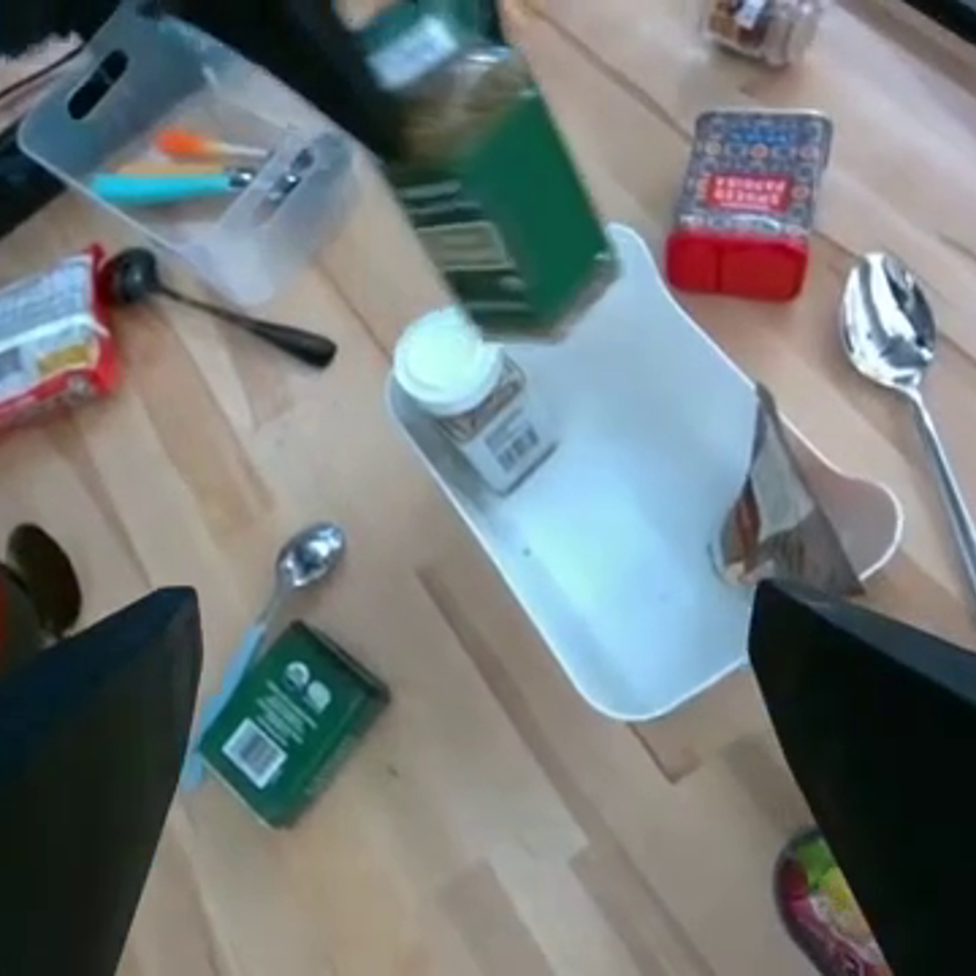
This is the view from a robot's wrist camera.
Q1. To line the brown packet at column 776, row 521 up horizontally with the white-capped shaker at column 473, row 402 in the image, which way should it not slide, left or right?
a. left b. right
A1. b

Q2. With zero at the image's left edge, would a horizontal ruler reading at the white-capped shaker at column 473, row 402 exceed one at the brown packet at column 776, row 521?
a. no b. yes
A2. a

